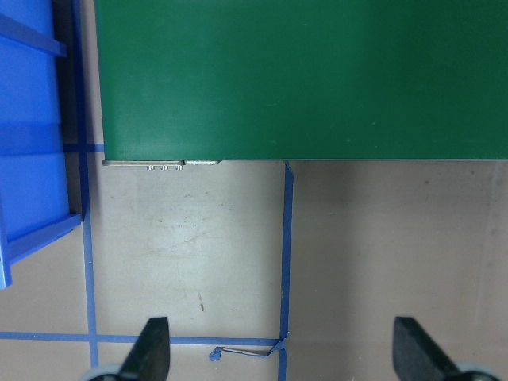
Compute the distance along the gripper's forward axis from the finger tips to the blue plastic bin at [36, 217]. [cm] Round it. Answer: 21cm
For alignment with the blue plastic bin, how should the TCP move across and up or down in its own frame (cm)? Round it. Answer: 23cm to the left and 1cm up
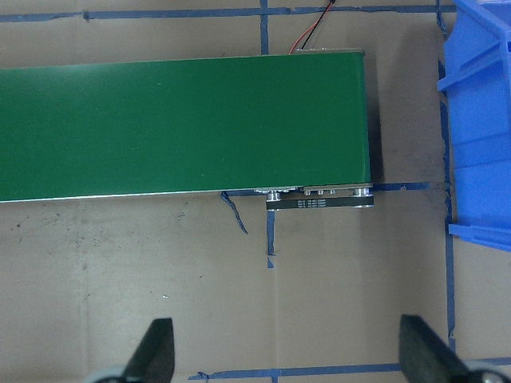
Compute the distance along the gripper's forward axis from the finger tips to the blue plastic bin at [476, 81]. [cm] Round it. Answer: 28cm
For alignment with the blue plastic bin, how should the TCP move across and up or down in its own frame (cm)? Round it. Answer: 24cm to the right and 15cm up
